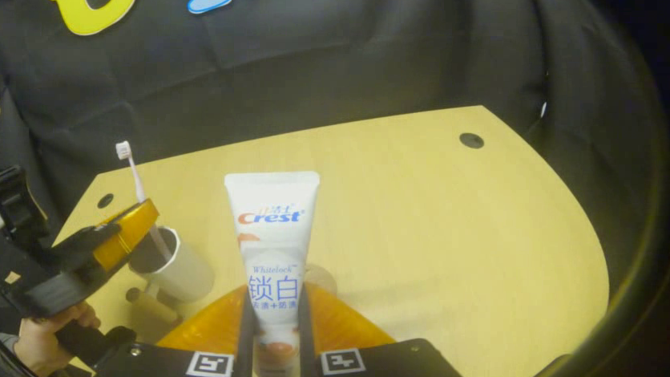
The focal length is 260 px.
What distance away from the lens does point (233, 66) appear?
45.0cm

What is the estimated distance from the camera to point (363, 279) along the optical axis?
32.1 cm

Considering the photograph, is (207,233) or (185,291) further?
(207,233)

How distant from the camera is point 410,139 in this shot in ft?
1.784

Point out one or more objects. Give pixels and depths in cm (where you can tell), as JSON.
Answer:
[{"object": "cup", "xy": [175, 269], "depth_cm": 23.7}, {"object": "round coaster", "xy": [320, 277]}]

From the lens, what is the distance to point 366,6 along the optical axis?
0.419 meters

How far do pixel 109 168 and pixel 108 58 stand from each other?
38.1cm

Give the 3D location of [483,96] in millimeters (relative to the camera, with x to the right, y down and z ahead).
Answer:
(450, -282, 618)

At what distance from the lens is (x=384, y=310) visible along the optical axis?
284mm

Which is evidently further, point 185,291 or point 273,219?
point 185,291

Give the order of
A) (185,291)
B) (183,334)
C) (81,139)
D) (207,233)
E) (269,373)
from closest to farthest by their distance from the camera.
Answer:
(183,334), (269,373), (185,291), (207,233), (81,139)

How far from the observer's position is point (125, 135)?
1.625 ft

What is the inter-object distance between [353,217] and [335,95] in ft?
1.063

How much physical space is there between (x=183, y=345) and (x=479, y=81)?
801 mm

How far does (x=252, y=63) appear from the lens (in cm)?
45.5

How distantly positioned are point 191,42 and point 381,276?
1.953ft

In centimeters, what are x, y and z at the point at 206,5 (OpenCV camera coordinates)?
(-23.0, -42.3, 34.7)

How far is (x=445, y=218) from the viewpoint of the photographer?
0.381 metres
